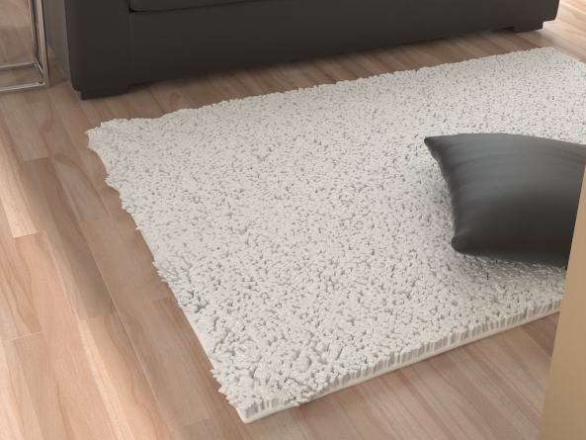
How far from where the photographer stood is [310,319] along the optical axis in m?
2.12

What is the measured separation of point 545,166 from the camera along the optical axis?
238 cm

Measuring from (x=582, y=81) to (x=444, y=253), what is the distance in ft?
4.55

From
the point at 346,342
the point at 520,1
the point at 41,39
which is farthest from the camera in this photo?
the point at 520,1

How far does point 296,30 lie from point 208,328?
1585 millimetres

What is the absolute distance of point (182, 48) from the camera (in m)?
3.17

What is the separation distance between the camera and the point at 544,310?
2.18 metres

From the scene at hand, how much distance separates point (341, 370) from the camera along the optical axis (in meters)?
1.98

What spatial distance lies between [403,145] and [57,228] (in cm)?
110

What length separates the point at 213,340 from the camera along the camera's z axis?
2062 millimetres

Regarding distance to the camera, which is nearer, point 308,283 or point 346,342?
point 346,342

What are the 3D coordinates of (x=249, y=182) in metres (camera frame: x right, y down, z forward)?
(-0.13, -0.11, 2.64)

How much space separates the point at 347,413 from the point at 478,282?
540 mm

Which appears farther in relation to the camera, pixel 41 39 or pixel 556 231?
pixel 41 39

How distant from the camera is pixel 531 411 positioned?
192 cm

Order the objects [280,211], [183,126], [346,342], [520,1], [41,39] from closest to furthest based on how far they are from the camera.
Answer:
[346,342] → [280,211] → [183,126] → [41,39] → [520,1]

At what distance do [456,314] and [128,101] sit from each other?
158 centimetres

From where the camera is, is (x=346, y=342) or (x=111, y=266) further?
(x=111, y=266)

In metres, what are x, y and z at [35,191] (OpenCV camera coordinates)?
(-0.75, -0.09, 2.65)

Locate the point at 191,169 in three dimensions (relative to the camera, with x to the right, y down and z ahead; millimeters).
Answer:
(-309, -155, 2699)

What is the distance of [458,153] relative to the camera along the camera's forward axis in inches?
98.0

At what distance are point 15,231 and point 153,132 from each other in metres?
0.60

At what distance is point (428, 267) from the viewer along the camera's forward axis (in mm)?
2290
